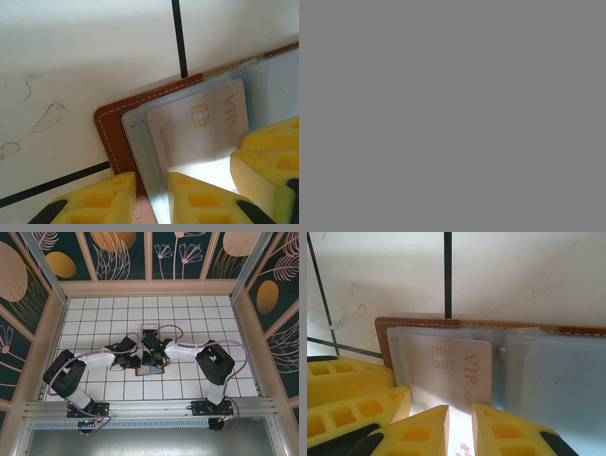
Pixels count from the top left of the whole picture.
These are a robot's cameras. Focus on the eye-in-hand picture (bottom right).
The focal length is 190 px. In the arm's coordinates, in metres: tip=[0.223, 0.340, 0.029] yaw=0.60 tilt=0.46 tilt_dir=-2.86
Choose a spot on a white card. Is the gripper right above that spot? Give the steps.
White card: at (452, 372)
Going straight down, the gripper lands at: (464, 407)
Error right in the picture: about -0.006 m
Error up in the picture: about 0.020 m
Picture right, in the arm's axes = (cos(yaw), sin(yaw)) = (cos(0.60), sin(0.60)) = (0.825, 0.565)
Picture up, in the arm's axes = (-sin(yaw), cos(yaw)) = (-0.565, 0.825)
Move = error right * picture right + error up * picture up = -0.006 * (0.825, 0.565) + 0.020 * (-0.565, 0.825) = (-0.016, 0.013) m
Goal = tip + move = (0.223, 0.340) + (-0.016, 0.013) = (0.207, 0.353) m
Distance to move = sqrt((-0.016)^2 + 0.013^2) = 0.021 m
Lined up (within 0.02 m)? 0.021 >= 0.02, so no
